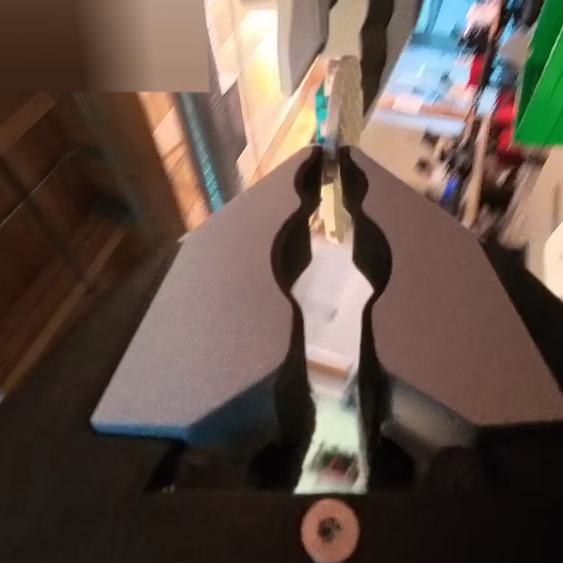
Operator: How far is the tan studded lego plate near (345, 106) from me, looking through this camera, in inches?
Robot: 5.4 in
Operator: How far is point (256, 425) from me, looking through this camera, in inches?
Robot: 2.9 in
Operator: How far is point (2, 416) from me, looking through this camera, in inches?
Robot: 2.9 in
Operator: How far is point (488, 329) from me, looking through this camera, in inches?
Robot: 3.0 in
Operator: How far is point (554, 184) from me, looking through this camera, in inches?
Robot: 32.7 in
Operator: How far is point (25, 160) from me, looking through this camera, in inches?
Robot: 124.9 in
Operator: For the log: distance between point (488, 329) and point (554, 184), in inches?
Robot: 35.9 in
